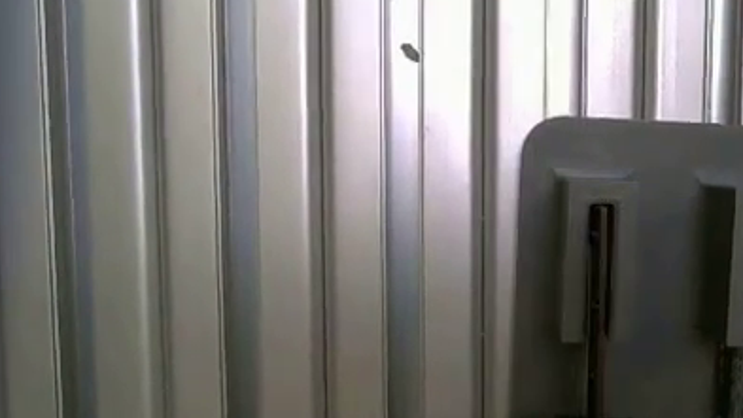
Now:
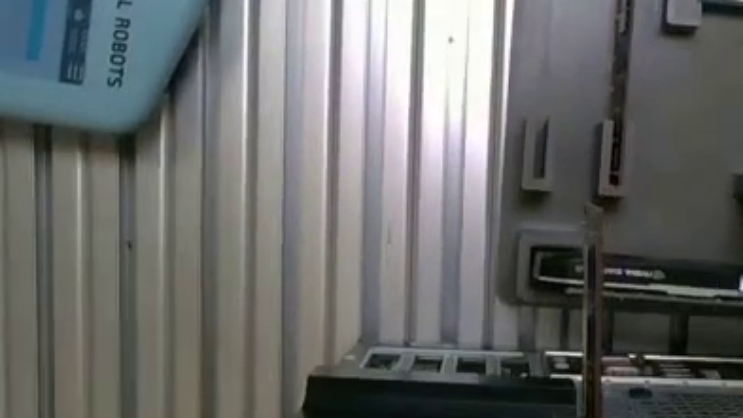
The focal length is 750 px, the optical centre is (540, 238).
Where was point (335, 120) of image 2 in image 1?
out of view
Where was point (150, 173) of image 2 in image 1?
out of view
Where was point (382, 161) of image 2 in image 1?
out of view
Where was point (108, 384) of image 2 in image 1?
out of view
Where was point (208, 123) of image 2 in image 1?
out of view
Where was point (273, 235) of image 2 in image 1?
out of view
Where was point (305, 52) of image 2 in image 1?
out of view
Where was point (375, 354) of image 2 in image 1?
out of view
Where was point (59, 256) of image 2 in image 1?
out of view
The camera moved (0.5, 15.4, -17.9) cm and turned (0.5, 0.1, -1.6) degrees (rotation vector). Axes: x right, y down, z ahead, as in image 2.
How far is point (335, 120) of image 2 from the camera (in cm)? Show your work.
Same point in image 1: out of view, so can't triangulate
Depth ≈ 36.7 cm
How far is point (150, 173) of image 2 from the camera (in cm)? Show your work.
Same point in image 1: out of view, so can't triangulate
Depth ≈ 36.3 cm
